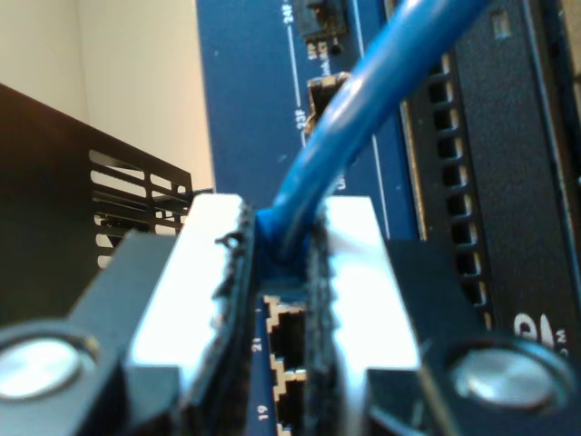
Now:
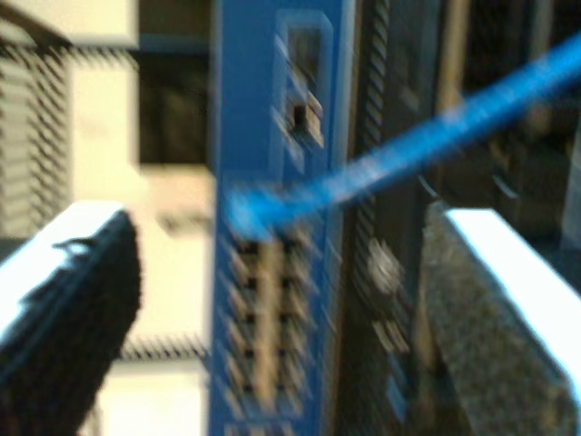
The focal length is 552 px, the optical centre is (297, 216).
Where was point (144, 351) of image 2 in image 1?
out of view
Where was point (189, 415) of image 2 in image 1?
out of view
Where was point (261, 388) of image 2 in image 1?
out of view
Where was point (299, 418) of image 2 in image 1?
out of view
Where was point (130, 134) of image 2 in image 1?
hidden
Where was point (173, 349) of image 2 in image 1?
out of view
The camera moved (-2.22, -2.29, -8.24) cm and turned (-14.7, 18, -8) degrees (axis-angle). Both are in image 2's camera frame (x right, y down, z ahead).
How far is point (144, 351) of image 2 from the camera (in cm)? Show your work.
Match in image 1: out of view, so can't triangulate
Estimated depth ≈ 89.0 cm
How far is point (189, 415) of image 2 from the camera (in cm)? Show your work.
Match in image 1: out of view, so can't triangulate
Estimated depth ≈ 211.2 cm
